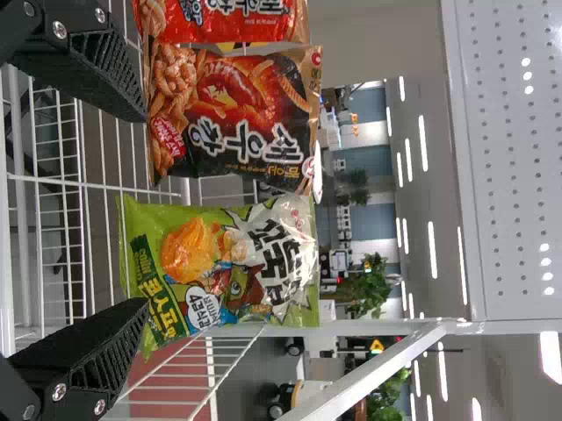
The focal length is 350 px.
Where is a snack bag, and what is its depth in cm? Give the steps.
Pixel: (209, 267)
Edge pixels: (121, 275), (318, 270)
Size in the image = √((318 − 121)² + (275 − 270)²) = 197 px
Physical size ≈ 21.3 cm
Depth = focal length × physical size ÷ size in the image = 350 × 21.3 ÷ 197 = 37.8 cm
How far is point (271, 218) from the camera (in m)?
0.40
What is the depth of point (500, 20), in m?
0.39
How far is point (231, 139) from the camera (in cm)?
38.0
